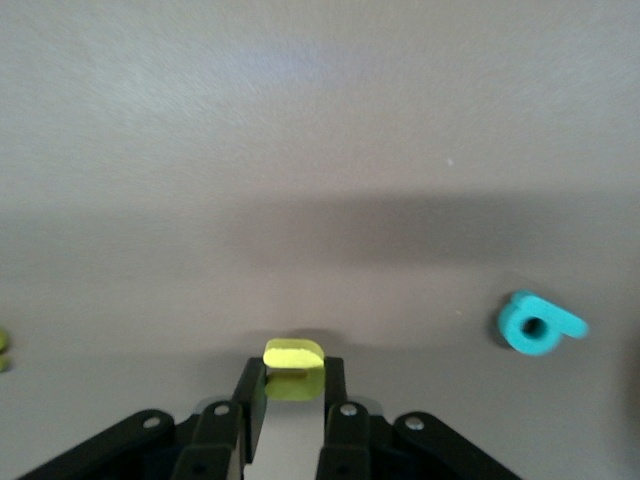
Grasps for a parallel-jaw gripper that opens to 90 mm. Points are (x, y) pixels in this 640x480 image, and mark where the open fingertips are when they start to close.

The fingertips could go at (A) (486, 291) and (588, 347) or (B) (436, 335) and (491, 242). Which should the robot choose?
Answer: A

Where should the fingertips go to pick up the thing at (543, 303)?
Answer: [[506, 368], [565, 280]]

